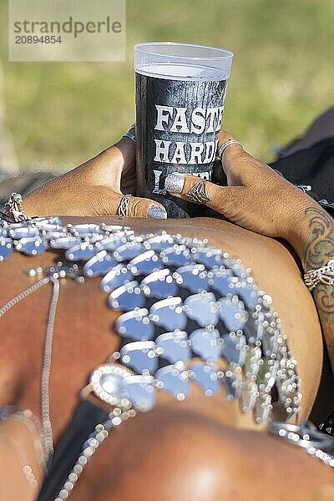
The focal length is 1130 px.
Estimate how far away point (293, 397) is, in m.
0.872
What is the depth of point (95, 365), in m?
0.822
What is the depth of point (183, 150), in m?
0.994
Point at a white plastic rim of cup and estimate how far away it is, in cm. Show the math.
Pixel: (182, 61)
Endpoints: (134, 58), (231, 64)
Apparent span = √((231 − 134)² + (64 − 58)²) = 97 px
Actual span ≈ 8.7 cm
Distance from the camera = focal length × actual span ÷ apparent span = 1130 × 8.7 ÷ 97 = 101.4 cm
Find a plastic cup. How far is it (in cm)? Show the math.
Pixel: (177, 115)
Endpoints: (169, 215), (185, 43)
Apparent span = √((185 − 169)² + (215 − 43)²) = 173 px
Actual span ≈ 15.3 cm
Distance from the camera = focal length × actual span ÷ apparent span = 1130 × 15.3 ÷ 173 = 99.9 cm
